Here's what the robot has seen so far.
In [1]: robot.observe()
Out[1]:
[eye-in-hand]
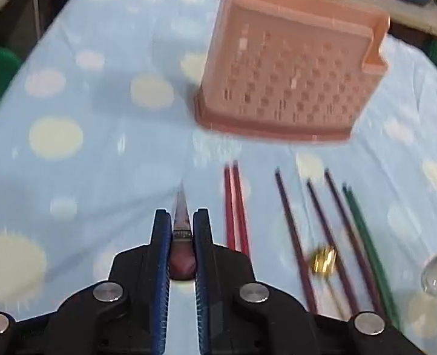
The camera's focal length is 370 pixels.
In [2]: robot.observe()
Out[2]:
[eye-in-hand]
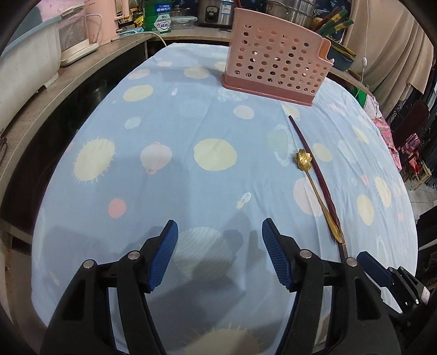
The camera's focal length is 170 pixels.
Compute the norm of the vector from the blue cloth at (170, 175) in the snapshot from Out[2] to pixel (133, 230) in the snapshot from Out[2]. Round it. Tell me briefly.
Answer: Around 6 cm.
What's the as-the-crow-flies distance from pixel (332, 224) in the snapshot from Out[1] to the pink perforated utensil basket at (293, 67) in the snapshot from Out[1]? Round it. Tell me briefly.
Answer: Somewhere around 15 cm.
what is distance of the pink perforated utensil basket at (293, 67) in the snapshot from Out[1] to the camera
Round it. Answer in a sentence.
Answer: It's 32 cm away.
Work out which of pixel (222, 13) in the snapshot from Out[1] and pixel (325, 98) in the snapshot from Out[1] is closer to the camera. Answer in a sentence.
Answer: Pixel (222, 13) in the snapshot from Out[1] is nearer.
